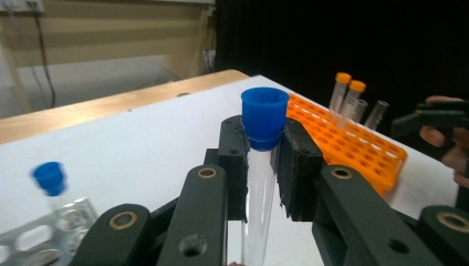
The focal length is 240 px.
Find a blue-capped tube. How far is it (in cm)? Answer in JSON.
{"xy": [261, 169], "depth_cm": 10.0}
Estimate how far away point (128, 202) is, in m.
0.29
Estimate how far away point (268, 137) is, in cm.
9.6
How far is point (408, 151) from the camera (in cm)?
48.3
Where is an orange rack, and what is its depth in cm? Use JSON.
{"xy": [352, 146], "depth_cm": 37.8}
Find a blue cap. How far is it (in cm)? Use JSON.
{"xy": [269, 131], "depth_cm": 9.4}
